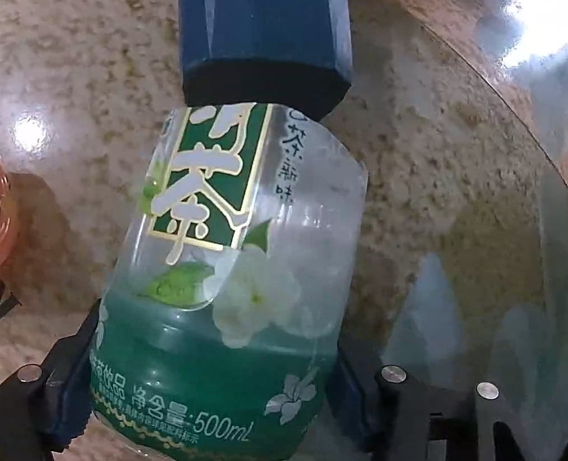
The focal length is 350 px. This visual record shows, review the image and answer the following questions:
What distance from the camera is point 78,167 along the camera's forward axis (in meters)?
0.118

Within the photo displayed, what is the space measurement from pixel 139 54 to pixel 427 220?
5.85 inches

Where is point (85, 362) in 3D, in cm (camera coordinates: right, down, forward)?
(-4.9, 3.5, 7.2)

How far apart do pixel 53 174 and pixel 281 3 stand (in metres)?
0.109

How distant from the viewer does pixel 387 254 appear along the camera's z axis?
0.455 feet

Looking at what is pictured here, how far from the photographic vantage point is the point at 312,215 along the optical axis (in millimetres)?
73

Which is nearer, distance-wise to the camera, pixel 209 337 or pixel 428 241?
pixel 209 337

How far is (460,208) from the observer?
150mm

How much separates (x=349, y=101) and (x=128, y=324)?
5.05 inches

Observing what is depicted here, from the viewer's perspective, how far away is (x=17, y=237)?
10.9 cm

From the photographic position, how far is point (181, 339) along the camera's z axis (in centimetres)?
6.0

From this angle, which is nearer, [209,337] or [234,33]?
[209,337]

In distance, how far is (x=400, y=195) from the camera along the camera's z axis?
0.471ft

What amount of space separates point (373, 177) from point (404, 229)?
1.02 inches

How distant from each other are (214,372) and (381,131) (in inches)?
4.93

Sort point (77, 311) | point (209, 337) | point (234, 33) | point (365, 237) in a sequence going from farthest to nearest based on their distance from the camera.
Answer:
point (365, 237)
point (77, 311)
point (234, 33)
point (209, 337)

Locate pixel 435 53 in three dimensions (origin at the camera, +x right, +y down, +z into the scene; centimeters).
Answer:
(9.1, -9.7, 16.3)

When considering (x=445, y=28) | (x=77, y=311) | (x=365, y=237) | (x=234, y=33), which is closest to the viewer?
(x=234, y=33)

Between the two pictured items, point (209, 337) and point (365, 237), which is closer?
point (209, 337)

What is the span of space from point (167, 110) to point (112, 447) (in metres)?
0.142

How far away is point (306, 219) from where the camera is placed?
0.072 meters

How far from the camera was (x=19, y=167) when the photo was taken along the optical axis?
113 mm

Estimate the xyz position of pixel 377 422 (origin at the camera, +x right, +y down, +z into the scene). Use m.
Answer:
(0.023, 0.043, 0.068)
